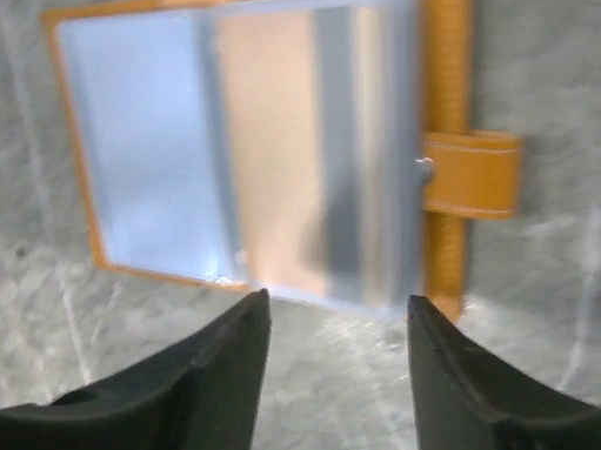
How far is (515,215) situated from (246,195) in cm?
8.7

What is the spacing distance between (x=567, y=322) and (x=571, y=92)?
0.065m

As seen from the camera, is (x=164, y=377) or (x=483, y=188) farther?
(x=483, y=188)

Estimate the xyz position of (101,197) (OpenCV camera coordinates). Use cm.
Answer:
(-7.9, -1.1, 21.5)

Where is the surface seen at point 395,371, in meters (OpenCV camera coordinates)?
(0.034, 0.052, 0.177)

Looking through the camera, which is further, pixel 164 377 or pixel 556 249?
pixel 556 249

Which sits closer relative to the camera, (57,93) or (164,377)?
(164,377)

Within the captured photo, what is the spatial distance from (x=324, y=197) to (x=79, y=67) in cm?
11.3

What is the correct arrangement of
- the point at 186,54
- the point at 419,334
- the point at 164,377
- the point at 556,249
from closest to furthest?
the point at 164,377 → the point at 419,334 → the point at 556,249 → the point at 186,54

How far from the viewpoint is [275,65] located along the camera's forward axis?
0.509ft

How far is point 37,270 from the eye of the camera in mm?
268

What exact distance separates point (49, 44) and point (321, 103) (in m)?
0.128

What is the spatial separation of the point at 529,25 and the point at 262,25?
2.93 inches

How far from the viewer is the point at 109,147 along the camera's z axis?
0.205m

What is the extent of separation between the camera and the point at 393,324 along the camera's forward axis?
0.171 meters

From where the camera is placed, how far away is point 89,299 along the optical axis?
0.254 m

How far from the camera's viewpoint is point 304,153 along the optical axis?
0.157m

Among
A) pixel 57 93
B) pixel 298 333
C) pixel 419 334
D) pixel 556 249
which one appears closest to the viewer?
pixel 419 334

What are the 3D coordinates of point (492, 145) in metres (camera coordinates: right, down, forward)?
(0.050, -0.021, 0.128)

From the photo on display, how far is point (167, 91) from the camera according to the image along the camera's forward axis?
0.598 feet

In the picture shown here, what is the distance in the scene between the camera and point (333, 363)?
19.0cm

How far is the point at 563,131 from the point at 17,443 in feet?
0.428

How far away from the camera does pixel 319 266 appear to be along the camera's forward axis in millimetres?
167
